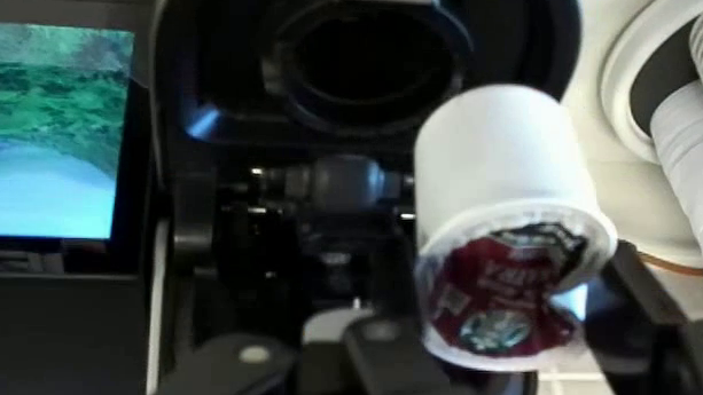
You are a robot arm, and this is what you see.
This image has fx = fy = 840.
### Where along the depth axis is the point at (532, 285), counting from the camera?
Around 0.169 m.

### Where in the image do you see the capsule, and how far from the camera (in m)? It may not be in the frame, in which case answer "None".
(512, 223), 0.157 m

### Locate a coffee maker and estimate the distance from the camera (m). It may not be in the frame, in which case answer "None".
(364, 49), 0.240 m

